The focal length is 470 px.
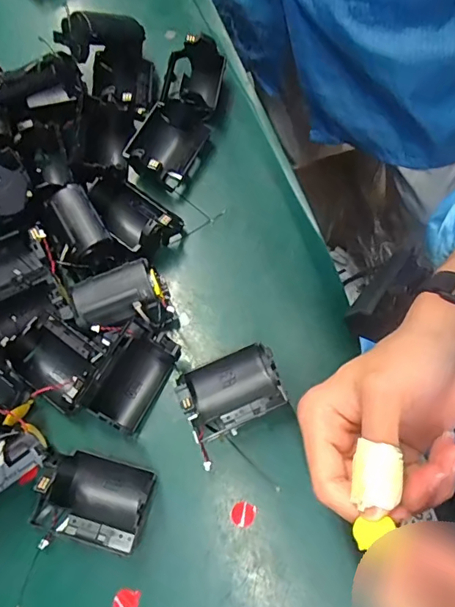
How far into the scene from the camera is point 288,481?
0.345 meters

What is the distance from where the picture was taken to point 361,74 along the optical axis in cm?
55.7

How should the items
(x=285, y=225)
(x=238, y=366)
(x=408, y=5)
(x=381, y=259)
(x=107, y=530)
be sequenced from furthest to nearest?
(x=381, y=259) > (x=408, y=5) > (x=285, y=225) > (x=238, y=366) > (x=107, y=530)

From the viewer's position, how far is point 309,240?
0.402 m

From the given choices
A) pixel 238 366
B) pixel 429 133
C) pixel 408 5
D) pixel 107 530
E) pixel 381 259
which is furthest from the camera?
pixel 381 259

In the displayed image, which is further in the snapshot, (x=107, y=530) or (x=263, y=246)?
(x=263, y=246)

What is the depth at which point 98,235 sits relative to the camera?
1.204 feet

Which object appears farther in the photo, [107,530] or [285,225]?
[285,225]

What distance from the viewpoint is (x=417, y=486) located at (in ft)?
0.800

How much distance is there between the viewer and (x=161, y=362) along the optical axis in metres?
0.367

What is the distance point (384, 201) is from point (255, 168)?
20.57 inches

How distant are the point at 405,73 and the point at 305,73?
0.431 ft

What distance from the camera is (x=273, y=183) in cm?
41.9

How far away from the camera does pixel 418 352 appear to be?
257 millimetres

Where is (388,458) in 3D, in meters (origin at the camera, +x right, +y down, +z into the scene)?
(0.081, 0.078, 0.237)

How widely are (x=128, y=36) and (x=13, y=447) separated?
381 millimetres

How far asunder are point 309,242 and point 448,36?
0.293m

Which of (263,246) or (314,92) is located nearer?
(263,246)

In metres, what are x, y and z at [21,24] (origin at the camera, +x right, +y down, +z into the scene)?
(-0.224, -0.303, 0.512)

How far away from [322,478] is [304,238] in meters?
0.211

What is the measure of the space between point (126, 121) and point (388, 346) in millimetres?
324

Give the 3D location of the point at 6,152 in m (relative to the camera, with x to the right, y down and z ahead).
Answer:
(-0.187, -0.128, 0.399)

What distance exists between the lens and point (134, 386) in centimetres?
36.0
